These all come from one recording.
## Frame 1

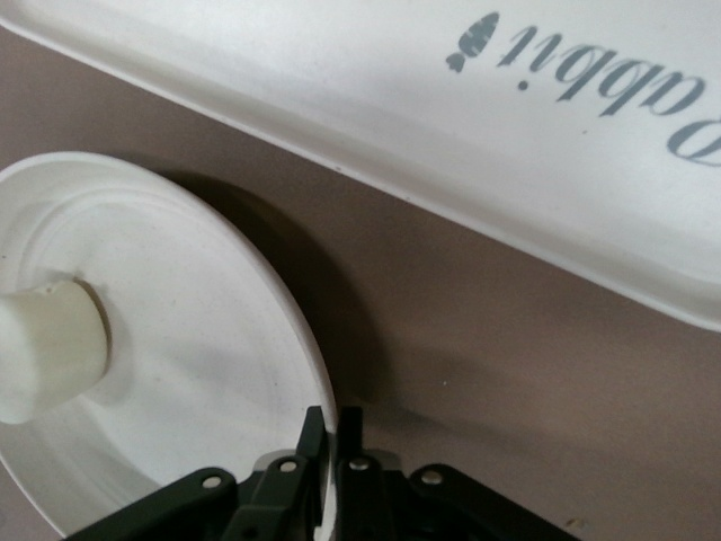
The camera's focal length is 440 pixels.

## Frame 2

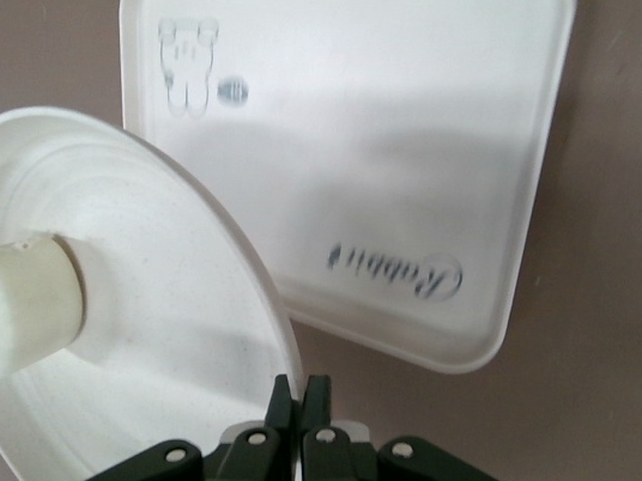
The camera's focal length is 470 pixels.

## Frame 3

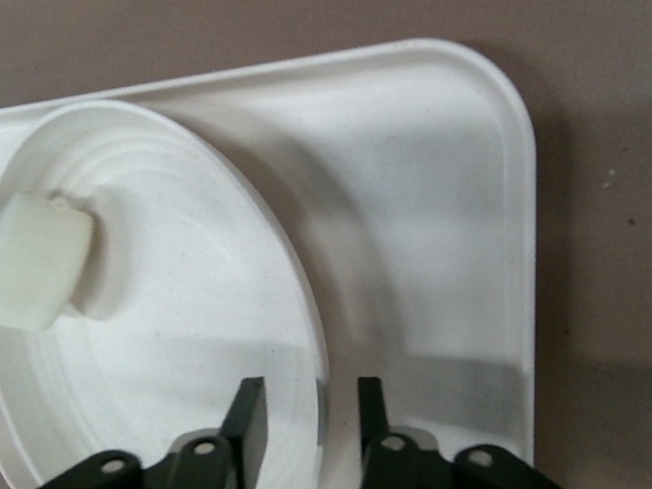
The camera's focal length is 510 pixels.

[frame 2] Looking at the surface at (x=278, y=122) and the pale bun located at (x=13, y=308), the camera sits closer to the pale bun located at (x=13, y=308).
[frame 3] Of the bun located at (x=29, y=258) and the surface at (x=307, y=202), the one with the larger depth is the bun located at (x=29, y=258).
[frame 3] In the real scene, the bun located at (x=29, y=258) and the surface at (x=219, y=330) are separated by 8.6 cm, point to point.
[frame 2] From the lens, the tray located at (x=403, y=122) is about 25.5 cm away.
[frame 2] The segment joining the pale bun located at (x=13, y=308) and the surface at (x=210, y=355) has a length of 7.8 cm.
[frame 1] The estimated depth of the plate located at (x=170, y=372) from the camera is 19.2 cm.
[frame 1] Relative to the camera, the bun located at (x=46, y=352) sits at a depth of 17.5 cm.
